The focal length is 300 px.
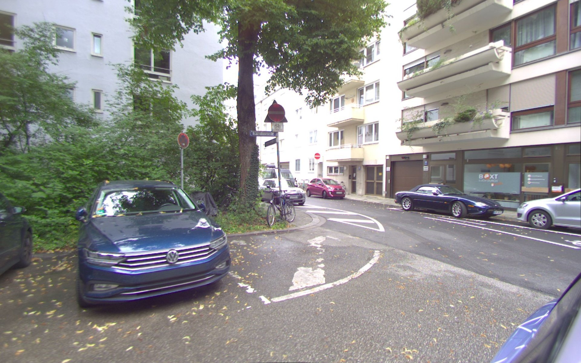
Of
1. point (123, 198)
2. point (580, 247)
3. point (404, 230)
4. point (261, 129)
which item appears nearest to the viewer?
point (123, 198)

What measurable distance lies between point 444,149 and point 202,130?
12880mm

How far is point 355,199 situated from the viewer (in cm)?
2067

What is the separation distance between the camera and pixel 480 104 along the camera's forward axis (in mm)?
14710

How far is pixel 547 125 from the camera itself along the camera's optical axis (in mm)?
12258

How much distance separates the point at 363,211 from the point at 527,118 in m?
8.26

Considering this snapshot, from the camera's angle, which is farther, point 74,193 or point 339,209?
point 339,209

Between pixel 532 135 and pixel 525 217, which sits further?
pixel 532 135

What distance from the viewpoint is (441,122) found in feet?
47.3

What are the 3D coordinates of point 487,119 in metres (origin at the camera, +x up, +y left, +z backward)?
(2.37, -8.46, -12.67)

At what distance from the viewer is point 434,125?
14.9 metres

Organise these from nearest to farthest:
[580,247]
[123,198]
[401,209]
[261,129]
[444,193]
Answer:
[123,198] → [580,247] → [261,129] → [444,193] → [401,209]

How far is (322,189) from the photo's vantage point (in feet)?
71.7

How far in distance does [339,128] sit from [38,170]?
21.7 m

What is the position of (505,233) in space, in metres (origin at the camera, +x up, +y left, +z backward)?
(-1.43, -5.86, -8.05)

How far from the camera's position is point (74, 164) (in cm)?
724

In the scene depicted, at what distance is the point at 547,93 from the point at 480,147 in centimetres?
334

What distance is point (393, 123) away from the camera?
1993 centimetres

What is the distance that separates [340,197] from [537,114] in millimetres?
12462

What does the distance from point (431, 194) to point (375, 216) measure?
3.47 metres

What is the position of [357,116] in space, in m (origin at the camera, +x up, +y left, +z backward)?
(4.44, -5.31, -22.37)

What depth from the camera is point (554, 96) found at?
39.5ft

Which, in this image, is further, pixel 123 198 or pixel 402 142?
pixel 402 142
